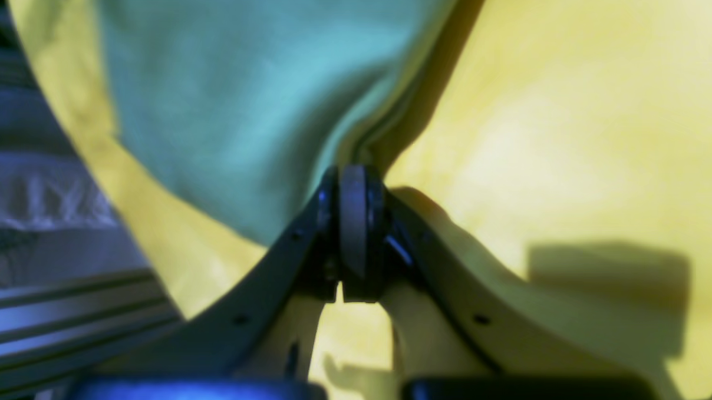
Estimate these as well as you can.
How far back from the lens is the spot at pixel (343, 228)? 9.4 cm
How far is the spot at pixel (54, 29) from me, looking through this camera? 27.0 cm
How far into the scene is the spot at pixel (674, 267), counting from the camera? 10.2 cm
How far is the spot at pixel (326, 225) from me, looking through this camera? 9.0 cm
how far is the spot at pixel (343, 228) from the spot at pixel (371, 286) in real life 2.0 cm
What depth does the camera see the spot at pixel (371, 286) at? 9.7 cm
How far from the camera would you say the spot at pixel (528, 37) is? 12.1 cm
